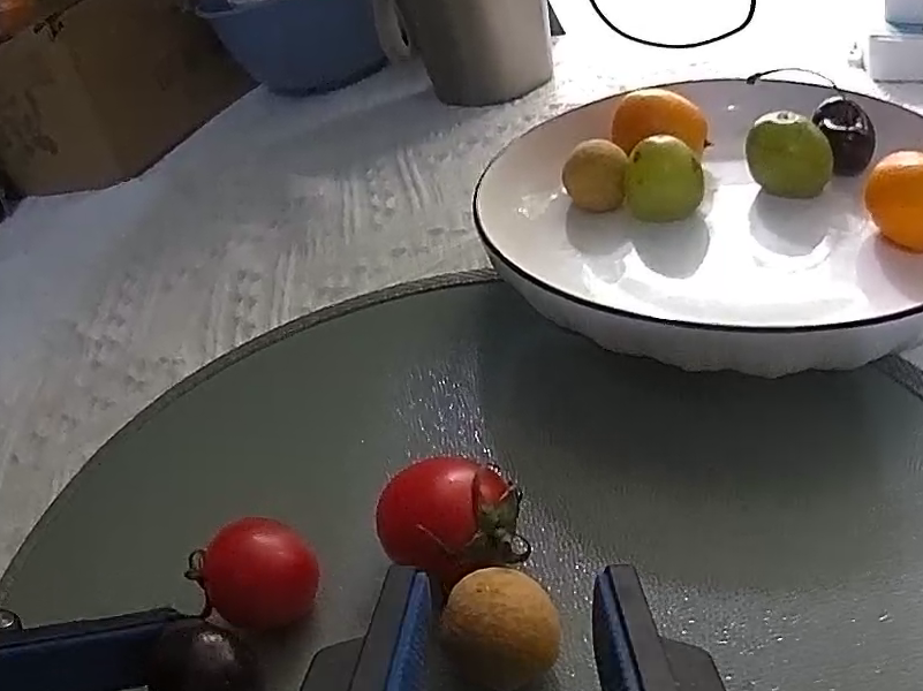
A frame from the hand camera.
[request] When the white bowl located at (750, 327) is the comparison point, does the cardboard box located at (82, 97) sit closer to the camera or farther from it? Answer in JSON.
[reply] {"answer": "farther"}
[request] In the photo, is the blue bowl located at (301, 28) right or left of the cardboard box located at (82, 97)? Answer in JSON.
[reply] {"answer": "right"}
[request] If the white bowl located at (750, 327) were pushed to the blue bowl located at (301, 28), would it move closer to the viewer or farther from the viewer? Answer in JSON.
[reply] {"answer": "farther"}
